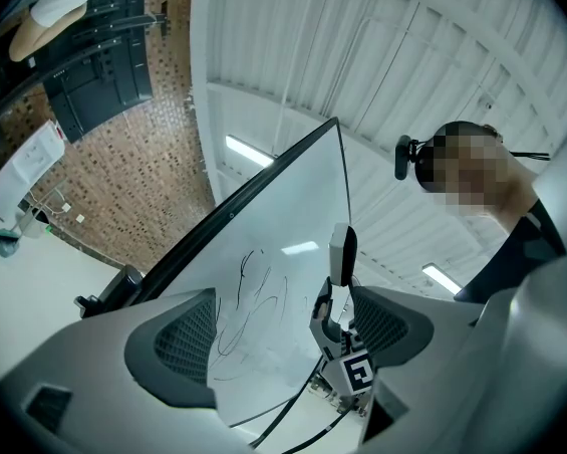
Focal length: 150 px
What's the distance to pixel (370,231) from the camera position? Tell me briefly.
Looking through the camera, pixel (370,231) is about 224.0 cm away.

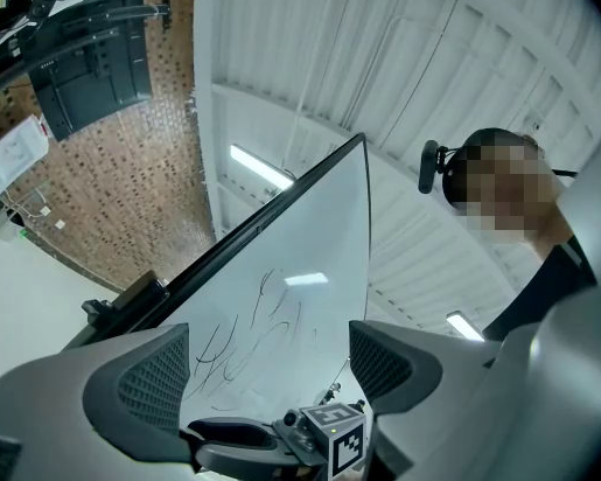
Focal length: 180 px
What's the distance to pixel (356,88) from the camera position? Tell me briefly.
Looking through the camera, pixel (356,88) is about 121.4 cm away.

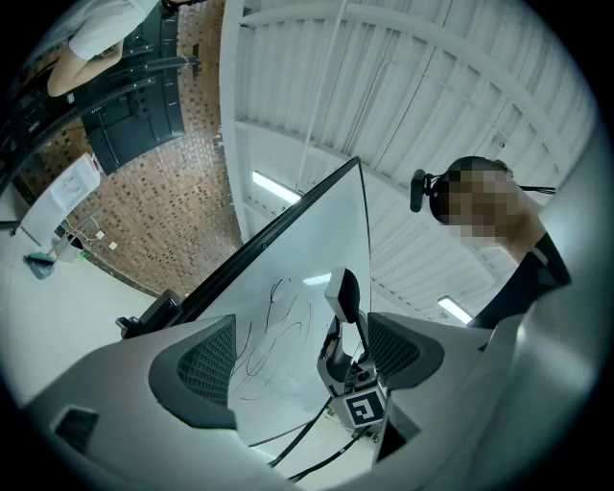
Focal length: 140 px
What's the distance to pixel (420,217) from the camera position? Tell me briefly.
Looking through the camera, pixel (420,217) is about 130.2 cm away.

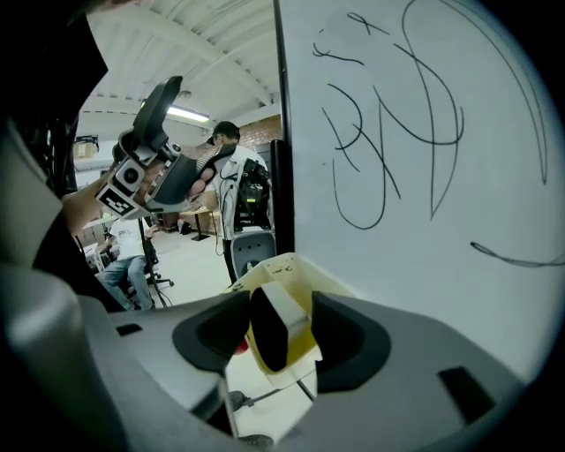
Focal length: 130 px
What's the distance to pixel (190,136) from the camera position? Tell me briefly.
Looking through the camera, pixel (190,136) is about 259.9 cm away.

